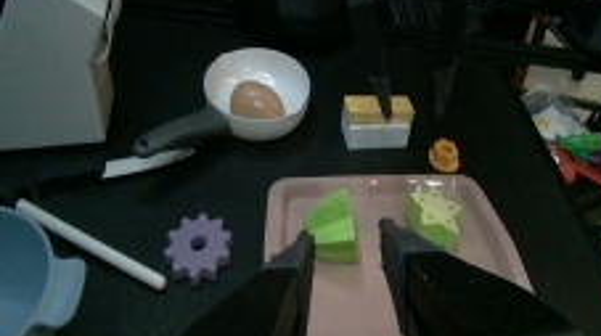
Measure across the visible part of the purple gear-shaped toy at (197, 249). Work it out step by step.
Actual span ≈ 4.7 cm
Opposite edges: (173, 242), (229, 258)
Apparent span = sqrt((229 - 173)^2 + (258 - 242)^2) = 58 px
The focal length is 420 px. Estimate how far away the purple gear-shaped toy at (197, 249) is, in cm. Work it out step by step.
Depth = focal length * actual span / apparent span = 420 * 4.7 / 58 = 34.0 cm
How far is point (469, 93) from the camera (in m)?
0.555
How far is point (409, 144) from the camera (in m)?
0.472
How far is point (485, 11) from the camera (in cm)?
77.3
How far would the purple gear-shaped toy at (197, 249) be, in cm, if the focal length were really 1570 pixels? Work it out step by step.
Depth = focal length * actual span / apparent span = 1570 * 4.7 / 58 = 127.2 cm
